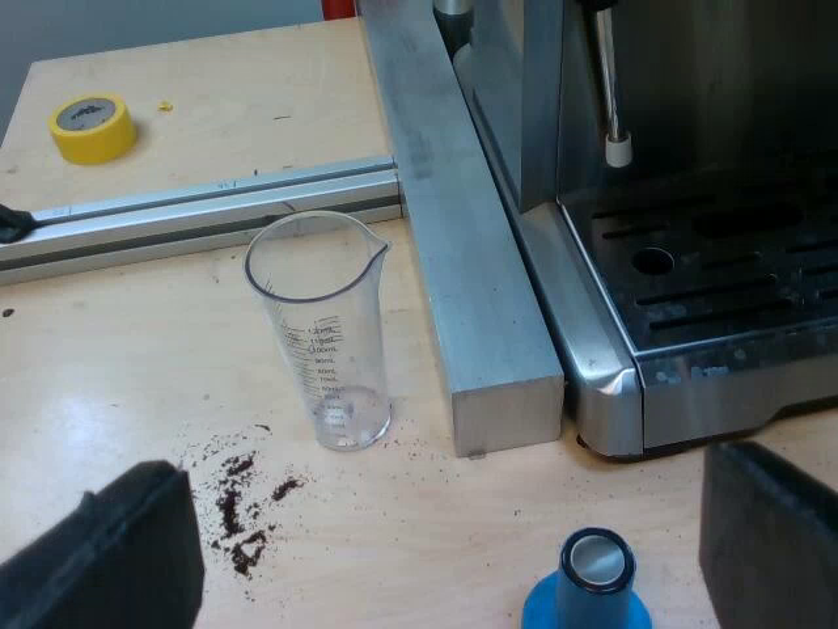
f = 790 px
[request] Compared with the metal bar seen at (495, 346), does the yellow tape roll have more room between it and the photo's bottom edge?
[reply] Yes.
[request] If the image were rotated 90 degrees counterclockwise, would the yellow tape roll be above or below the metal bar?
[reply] Below.
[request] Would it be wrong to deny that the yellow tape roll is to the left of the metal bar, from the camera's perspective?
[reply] Yes.
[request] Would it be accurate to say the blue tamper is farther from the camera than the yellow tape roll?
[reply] No.
